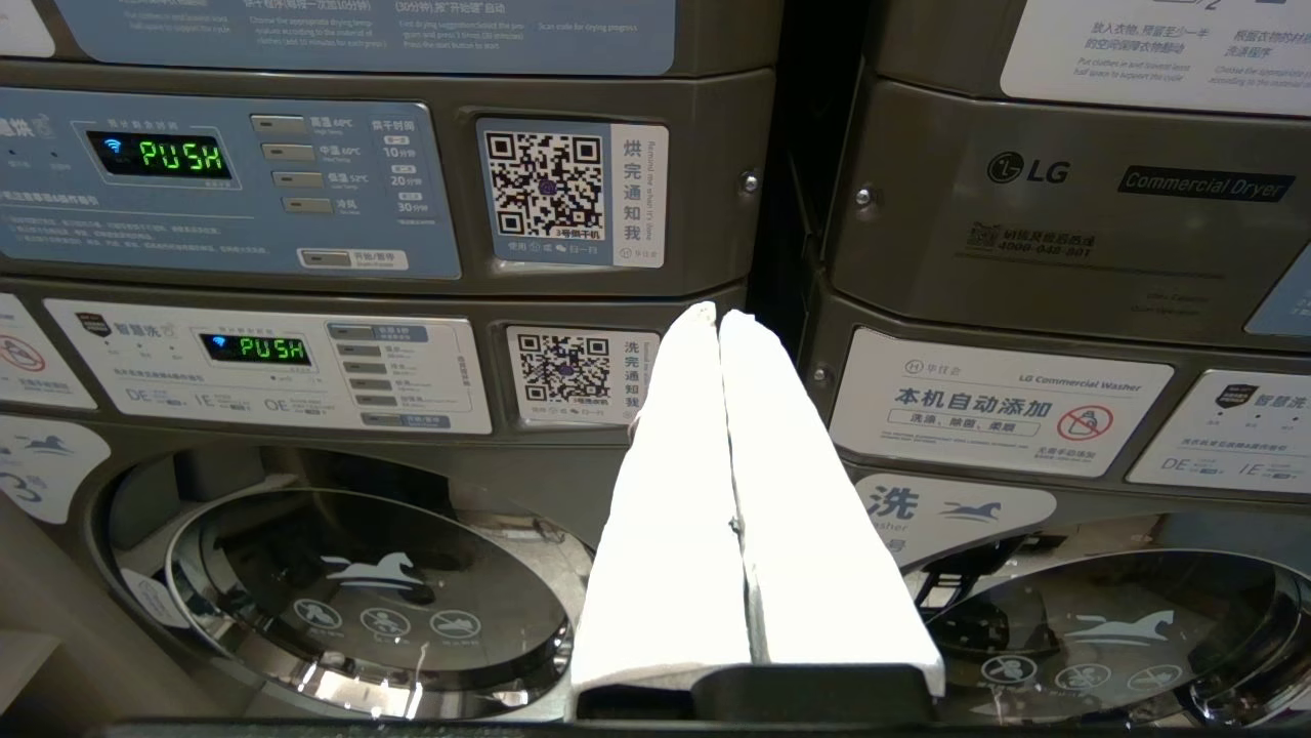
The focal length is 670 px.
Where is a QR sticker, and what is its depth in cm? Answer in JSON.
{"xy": [544, 165], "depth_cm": 35.6}
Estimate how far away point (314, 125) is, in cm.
33.9
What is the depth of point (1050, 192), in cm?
34.1
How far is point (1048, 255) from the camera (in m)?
0.364
